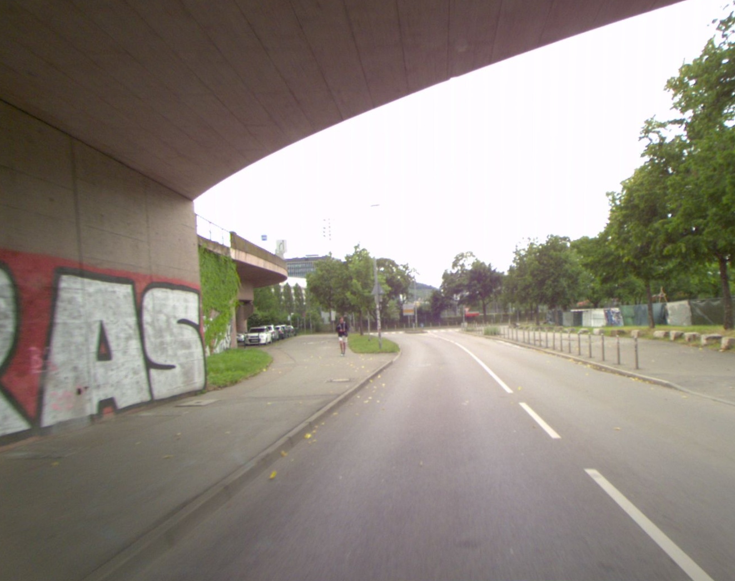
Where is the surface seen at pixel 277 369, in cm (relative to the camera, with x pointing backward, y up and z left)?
(-1932, -299, 317)

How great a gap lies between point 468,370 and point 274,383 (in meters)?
6.20

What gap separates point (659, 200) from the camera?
20388 mm

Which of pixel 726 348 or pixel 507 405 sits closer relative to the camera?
pixel 507 405

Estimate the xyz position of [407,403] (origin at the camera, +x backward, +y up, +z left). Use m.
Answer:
(-10.62, -2.42, -0.94)

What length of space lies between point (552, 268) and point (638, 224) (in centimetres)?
2898

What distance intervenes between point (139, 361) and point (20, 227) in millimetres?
3185

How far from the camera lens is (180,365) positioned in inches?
447

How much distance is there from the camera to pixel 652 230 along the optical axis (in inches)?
794

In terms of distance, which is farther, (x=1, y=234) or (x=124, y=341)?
(x=124, y=341)

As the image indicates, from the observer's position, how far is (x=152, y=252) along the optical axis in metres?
10.7

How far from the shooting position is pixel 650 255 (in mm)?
22728

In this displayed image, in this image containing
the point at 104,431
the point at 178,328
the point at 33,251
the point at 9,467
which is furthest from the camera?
the point at 178,328

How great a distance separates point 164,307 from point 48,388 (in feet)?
10.8

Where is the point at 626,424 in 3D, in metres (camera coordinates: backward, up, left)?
(-7.24, -2.07, -4.07)

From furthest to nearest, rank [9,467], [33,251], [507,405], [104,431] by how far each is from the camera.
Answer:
[507,405] → [104,431] → [33,251] → [9,467]

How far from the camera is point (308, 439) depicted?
7549 millimetres

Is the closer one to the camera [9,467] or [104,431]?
[9,467]

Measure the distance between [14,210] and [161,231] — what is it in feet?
11.8

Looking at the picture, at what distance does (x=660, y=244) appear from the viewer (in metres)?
19.5

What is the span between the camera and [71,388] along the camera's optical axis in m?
8.19

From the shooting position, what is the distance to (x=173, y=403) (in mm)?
10915

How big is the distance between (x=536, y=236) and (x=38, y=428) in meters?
58.8
